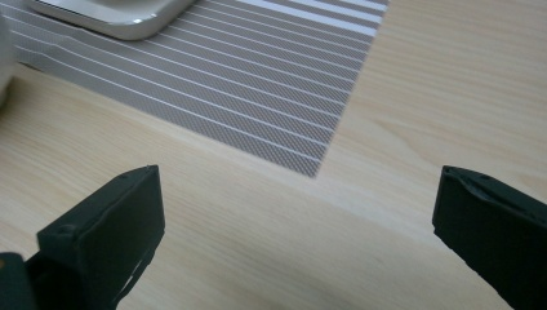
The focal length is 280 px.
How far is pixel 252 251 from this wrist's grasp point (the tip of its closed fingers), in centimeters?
5.1

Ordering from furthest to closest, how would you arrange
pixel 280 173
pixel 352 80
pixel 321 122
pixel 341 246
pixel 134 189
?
1. pixel 352 80
2. pixel 321 122
3. pixel 280 173
4. pixel 341 246
5. pixel 134 189

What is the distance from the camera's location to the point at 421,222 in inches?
5.78

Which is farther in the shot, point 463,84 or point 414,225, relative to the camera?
point 463,84

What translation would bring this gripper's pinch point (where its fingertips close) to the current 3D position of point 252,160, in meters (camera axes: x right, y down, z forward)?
(-0.021, -0.003, 0.054)

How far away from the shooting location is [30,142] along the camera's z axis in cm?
17.1

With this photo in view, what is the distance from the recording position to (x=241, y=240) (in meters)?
0.14

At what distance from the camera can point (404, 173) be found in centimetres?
16.3

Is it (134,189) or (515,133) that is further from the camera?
(515,133)

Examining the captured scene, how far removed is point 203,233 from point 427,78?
19.3 centimetres

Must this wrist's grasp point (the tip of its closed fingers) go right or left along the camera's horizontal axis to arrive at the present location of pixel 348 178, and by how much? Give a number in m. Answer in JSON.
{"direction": "right", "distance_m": 0.035}

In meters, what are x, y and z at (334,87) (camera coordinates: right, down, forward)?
(0.045, -0.049, 0.202)

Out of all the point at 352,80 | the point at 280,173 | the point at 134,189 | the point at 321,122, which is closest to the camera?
the point at 134,189

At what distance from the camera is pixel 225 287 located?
128mm

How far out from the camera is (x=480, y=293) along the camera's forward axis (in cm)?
12.8

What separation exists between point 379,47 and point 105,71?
216mm

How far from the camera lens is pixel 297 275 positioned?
13.1cm

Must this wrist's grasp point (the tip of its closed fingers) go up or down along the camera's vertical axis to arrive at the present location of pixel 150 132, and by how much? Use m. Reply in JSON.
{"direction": "up", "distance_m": 0.021}

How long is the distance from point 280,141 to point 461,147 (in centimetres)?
11.3

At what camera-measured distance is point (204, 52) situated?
22.2cm

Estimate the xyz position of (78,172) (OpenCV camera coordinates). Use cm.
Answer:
(-11.2, 1.0, 16.0)

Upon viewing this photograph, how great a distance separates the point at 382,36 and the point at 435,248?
0.18 m

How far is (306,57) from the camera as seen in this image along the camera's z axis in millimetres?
220

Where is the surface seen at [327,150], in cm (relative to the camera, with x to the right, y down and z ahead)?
(3.3, -0.2, 17.1)

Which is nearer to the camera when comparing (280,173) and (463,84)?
(280,173)

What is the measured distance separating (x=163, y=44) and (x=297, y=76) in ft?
0.37

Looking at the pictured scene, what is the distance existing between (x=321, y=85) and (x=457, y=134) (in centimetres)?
9.4
